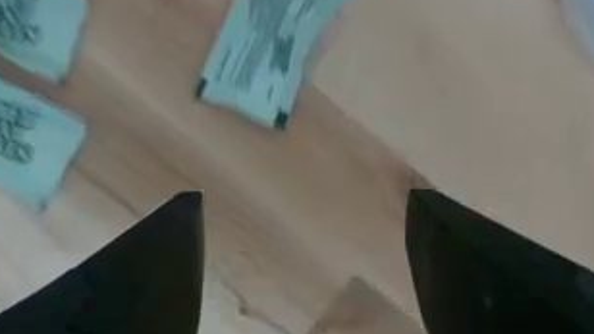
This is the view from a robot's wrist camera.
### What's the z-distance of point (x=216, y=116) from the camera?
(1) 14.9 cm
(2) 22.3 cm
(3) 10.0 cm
2

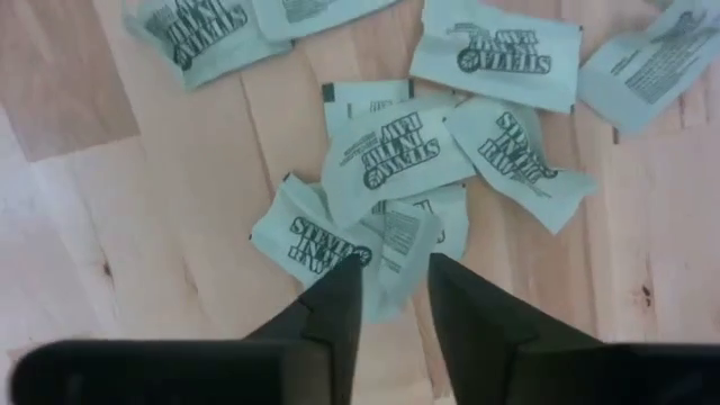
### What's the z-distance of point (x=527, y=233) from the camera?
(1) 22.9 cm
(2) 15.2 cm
2

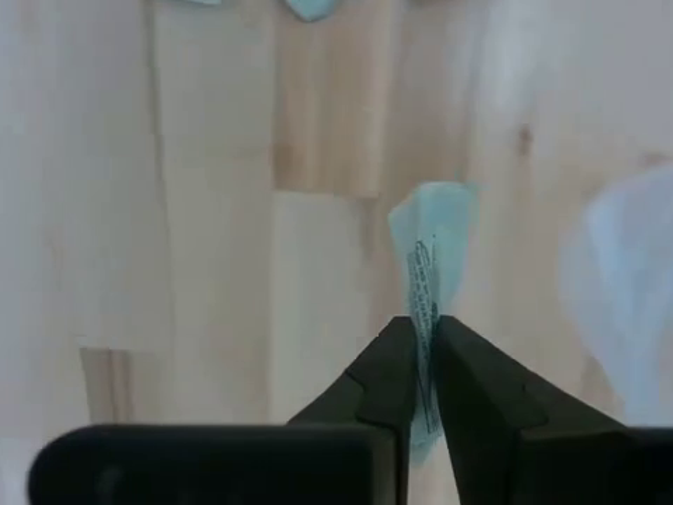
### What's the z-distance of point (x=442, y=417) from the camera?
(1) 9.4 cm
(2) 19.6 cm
1

